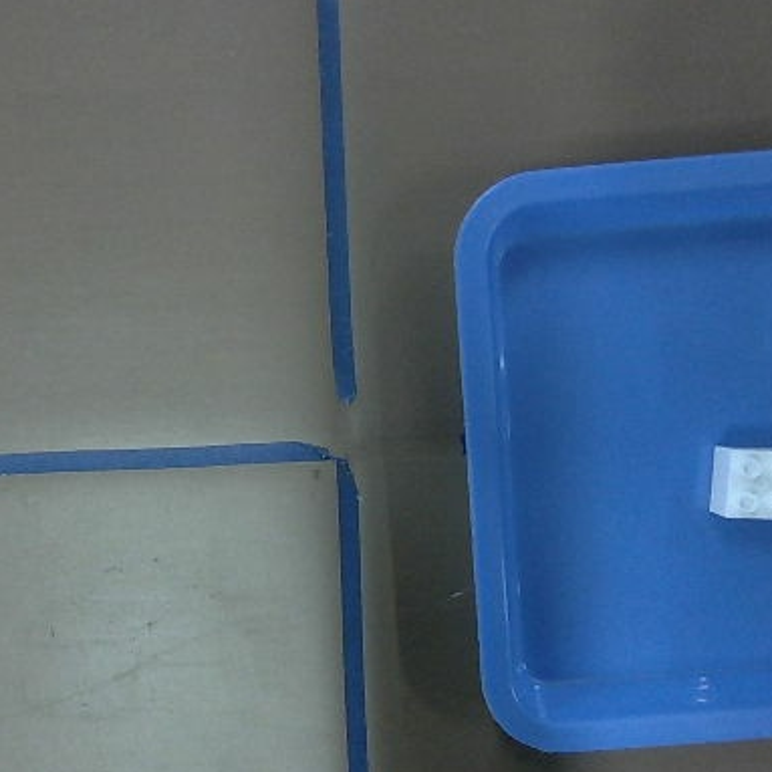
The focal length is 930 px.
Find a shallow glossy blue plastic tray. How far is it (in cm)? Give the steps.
Location: (605, 355)
Edges: (696, 157), (735, 740)
Apparent span = √((735 − 696)² + (740 − 157)²) = 584 px
True span ≈ 26.7 cm
Distance = focal length × true span ÷ apparent span = 930 × 26.7 ÷ 584 = 42.5 cm
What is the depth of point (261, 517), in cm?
46.0
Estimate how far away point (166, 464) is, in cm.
45.7
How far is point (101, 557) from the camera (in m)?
0.464
